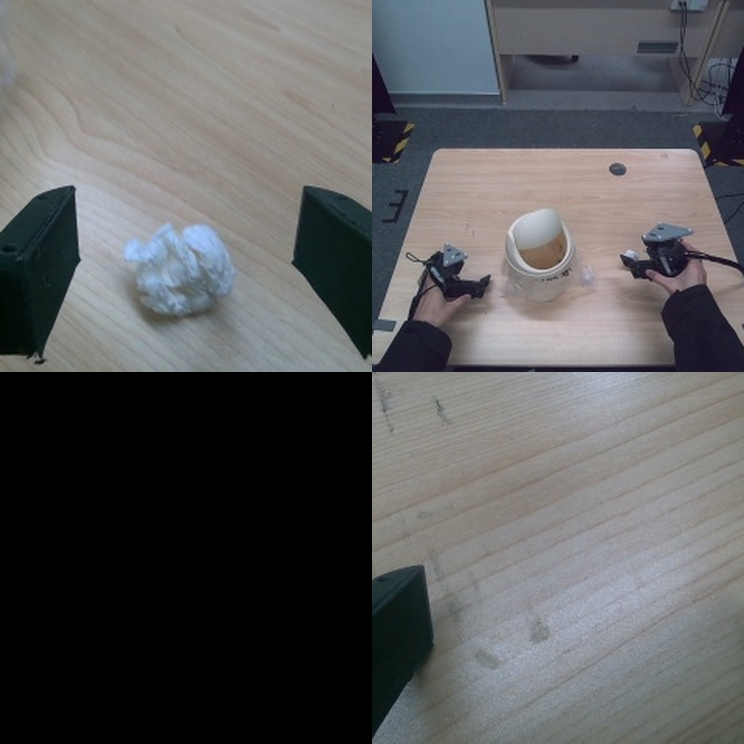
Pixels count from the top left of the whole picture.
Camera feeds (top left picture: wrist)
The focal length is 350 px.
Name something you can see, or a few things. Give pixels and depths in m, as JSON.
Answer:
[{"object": "crumpled paper ball", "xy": [181, 268], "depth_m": 0.137}]

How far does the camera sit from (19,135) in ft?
0.632

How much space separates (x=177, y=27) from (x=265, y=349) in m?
0.215

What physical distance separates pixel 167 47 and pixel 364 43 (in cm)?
14.5

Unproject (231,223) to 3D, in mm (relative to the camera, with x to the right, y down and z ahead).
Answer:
(23, 19, 179)

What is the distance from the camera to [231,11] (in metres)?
0.271

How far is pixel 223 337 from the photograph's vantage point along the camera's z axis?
151 millimetres

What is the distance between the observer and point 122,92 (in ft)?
0.711

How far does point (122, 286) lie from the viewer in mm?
157

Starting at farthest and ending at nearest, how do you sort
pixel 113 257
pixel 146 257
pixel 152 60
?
1. pixel 152 60
2. pixel 113 257
3. pixel 146 257

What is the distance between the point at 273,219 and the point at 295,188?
2.4cm

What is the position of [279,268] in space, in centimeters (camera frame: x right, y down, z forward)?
(4.4, 3.9, 17.0)

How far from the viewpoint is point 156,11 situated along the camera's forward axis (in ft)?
0.859

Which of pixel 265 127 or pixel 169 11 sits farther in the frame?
pixel 169 11

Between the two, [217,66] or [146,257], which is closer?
[146,257]

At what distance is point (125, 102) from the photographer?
0.213 meters

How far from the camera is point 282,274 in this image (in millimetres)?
168
